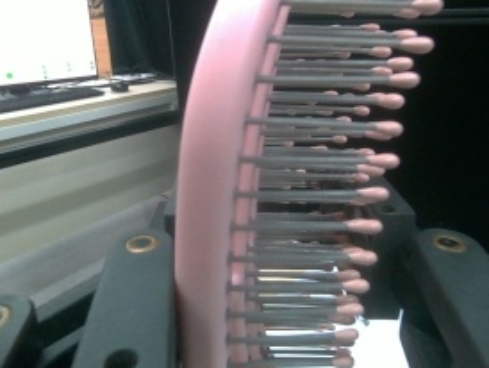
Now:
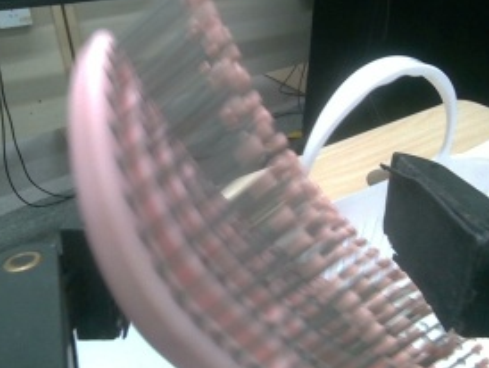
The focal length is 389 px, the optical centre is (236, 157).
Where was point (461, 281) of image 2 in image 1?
on the gripper
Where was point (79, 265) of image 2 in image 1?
on the gripper
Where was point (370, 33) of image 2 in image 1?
hidden
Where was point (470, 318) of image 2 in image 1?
on the gripper
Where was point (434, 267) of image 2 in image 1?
on the gripper
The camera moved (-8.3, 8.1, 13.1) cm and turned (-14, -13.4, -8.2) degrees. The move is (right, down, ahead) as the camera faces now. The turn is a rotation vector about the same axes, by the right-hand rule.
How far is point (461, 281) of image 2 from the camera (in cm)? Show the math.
Match in image 1: it moves with the camera, so can't triangulate
Depth ≈ 7.5 cm
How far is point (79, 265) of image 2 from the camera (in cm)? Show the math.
Match in image 1: it moves with the camera, so can't triangulate
Depth ≈ 7.5 cm
